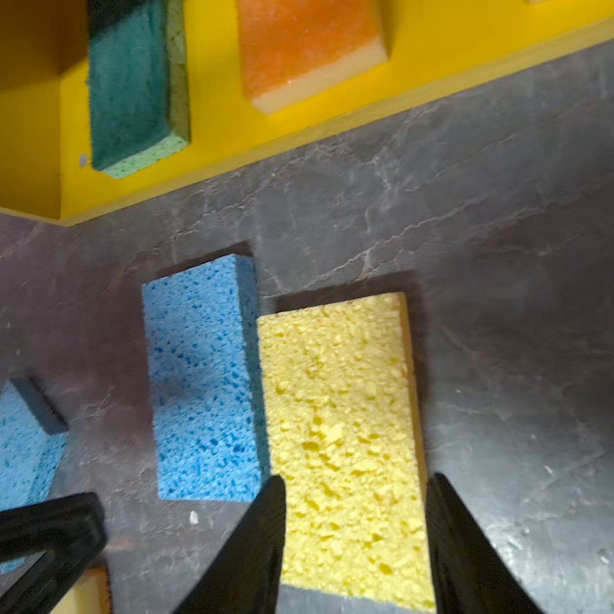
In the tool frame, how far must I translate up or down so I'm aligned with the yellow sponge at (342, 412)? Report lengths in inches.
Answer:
down by 1.0
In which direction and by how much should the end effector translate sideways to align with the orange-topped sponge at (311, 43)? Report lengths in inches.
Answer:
left by 0.6
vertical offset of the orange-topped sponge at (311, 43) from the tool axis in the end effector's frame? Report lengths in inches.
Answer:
up by 4.4
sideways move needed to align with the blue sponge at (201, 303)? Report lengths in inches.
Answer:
left by 3.2
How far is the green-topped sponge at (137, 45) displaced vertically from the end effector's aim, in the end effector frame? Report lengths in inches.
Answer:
up by 4.8
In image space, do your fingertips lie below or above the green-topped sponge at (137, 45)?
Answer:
Below.
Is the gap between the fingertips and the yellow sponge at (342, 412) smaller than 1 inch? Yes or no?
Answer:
No.
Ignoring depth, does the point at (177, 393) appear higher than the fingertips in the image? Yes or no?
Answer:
Yes.
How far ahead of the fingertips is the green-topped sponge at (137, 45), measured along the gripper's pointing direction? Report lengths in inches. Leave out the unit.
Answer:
7.3
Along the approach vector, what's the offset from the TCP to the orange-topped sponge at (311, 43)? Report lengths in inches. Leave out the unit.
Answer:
4.8
